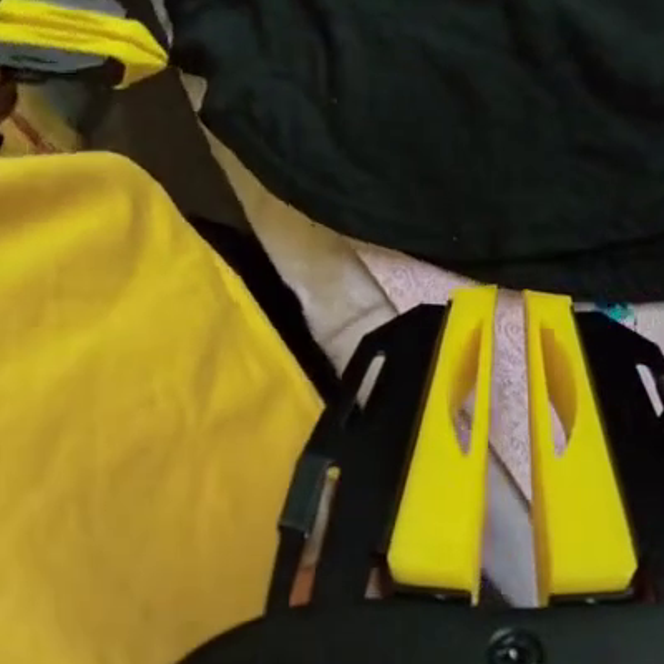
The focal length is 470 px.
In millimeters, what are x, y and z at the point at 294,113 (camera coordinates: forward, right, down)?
(307, -33, -146)

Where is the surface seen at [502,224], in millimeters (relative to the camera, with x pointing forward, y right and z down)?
(238, 91, -59)

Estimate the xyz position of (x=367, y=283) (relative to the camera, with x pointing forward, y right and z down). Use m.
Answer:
(0.302, 0.022, -0.031)

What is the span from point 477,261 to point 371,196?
3.11 inches

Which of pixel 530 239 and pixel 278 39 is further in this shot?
pixel 278 39

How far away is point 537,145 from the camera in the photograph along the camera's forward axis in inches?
8.77

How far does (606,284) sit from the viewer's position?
8.35 inches

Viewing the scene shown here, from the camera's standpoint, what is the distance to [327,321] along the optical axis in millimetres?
330

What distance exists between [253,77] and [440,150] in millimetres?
172

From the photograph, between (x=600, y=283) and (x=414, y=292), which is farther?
(x=414, y=292)

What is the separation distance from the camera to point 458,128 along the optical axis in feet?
0.808

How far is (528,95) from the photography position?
222mm

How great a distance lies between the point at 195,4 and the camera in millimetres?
382

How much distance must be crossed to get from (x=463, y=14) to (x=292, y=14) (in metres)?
0.143

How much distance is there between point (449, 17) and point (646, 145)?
5.83 inches

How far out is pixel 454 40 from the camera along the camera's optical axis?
24.3 centimetres

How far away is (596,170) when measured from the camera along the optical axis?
0.206 meters

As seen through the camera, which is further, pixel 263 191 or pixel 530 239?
pixel 263 191

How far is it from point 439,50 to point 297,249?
0.166 metres

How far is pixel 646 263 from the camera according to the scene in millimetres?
199

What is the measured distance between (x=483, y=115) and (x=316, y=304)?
17.0cm
